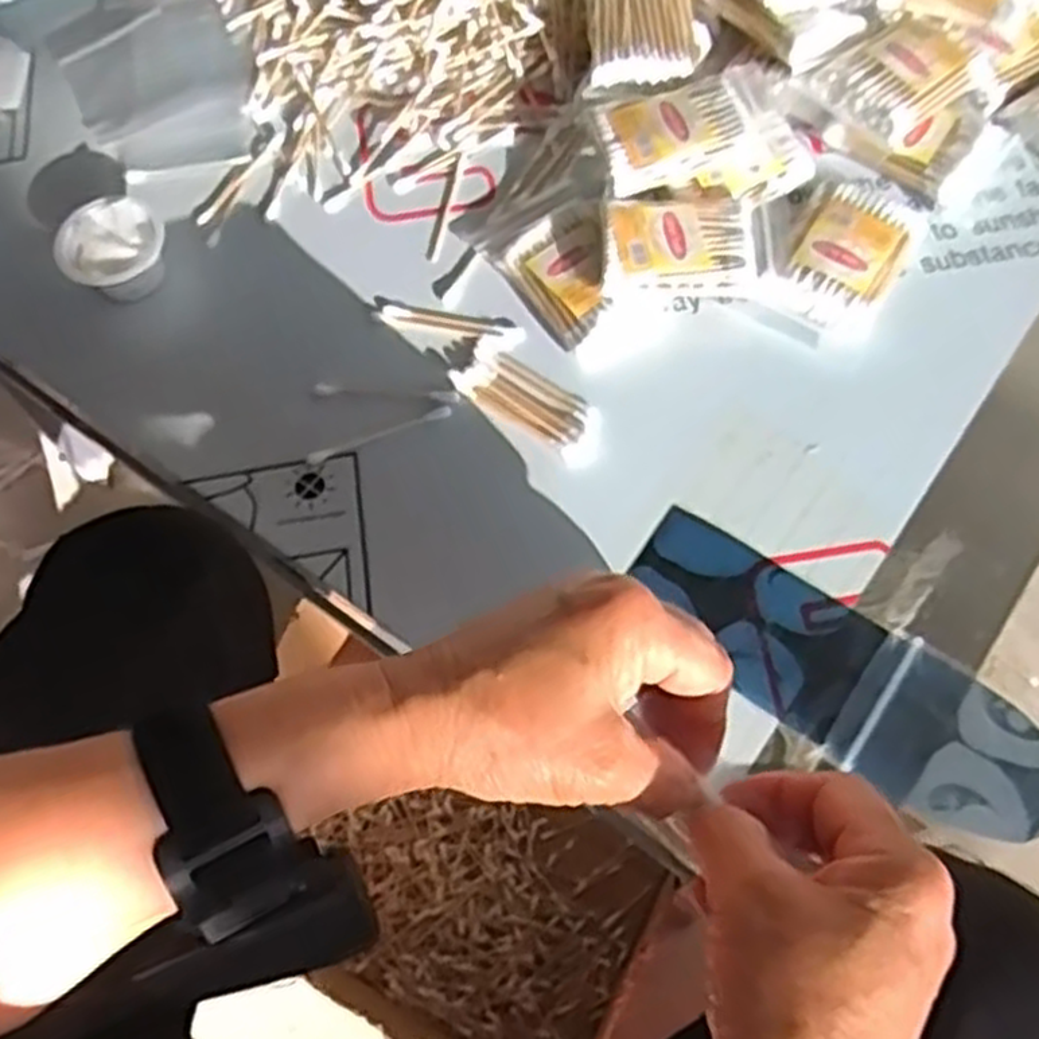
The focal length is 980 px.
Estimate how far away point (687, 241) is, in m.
0.471
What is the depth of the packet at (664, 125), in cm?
50.5
